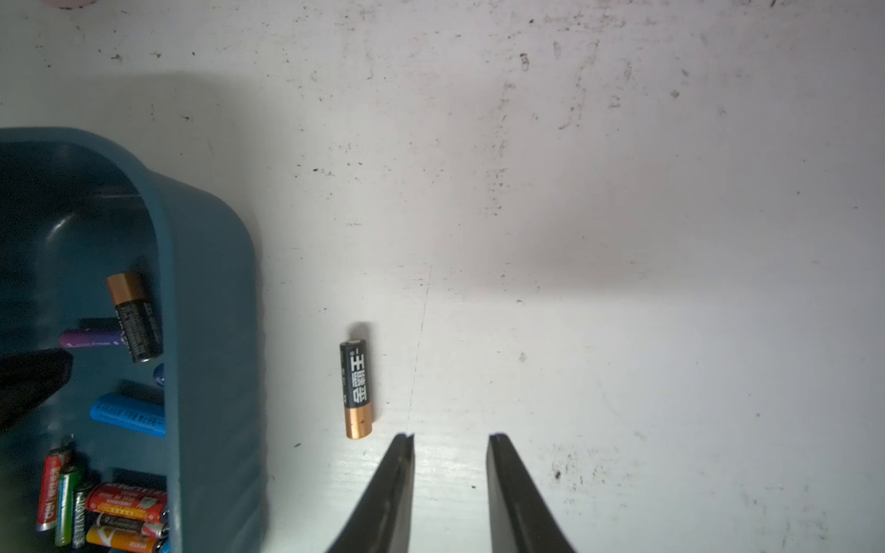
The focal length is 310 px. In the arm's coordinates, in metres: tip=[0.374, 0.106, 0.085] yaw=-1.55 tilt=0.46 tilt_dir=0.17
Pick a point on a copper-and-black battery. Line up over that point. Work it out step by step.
Copper-and-black battery: at (355, 360)
Spot straight below the gripper: (456, 371)
Offset right in the image ≈ -0.054 m
Offset up in the image ≈ 0.008 m
Image right, in the arm's axes = (cos(yaw), sin(yaw)) = (cos(-1.55), sin(-1.55)) = (0.021, -1.000)
Image up, in the arm's axes = (-sin(yaw), cos(yaw)) = (1.000, 0.021)
Move = offset right × image right + offset up × image up = -0.054 × (0.021, -1.000) + 0.008 × (1.000, 0.021) = (0.007, 0.054) m
New position = tip + move = (0.374, 0.106) + (0.007, 0.054) = (0.381, 0.160) m
Length of the move = √(0.007² + 0.054²) = 0.054 m
Lined up to begin with (within 0.02 m)? 0.054 ≥ 0.02, so no
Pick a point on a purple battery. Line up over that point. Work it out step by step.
Purple battery: at (84, 337)
Spot straight below the gripper: (456, 371)
Offset right in the image ≈ -0.220 m
Offset up in the image ≈ 0.015 m
Image right, in the arm's axes = (cos(yaw), sin(yaw)) = (cos(-1.55), sin(-1.55)) = (0.021, -1.000)
Image up, in the arm's axes = (-sin(yaw), cos(yaw)) = (1.000, 0.021)
Move = offset right × image right + offset up × image up = -0.220 × (0.021, -1.000) + 0.015 × (1.000, 0.021) = (0.010, 0.220) m
New position = tip + move = (0.374, 0.106) + (0.010, 0.220) = (0.384, 0.326) m
Length of the move = √(0.010² + 0.220²) = 0.220 m
Lined up to begin with (within 0.02 m)? 0.220 ≥ 0.02, so no
